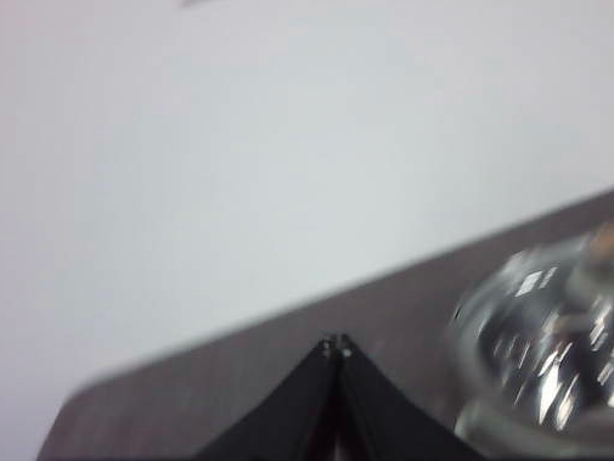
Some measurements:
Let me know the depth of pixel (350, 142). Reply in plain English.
The depth of pixel (350, 142) is 799 millimetres.
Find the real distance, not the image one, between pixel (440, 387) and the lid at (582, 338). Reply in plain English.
The lid at (582, 338) lies at a distance from pixel (440, 387) of about 168 millimetres.
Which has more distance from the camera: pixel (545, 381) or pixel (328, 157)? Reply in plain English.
From the camera's viewpoint, the farther of pixel (328, 157) and pixel (545, 381) is pixel (328, 157).
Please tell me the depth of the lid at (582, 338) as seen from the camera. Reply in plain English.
The distance between the lens and the lid at (582, 338) is 433 millimetres.
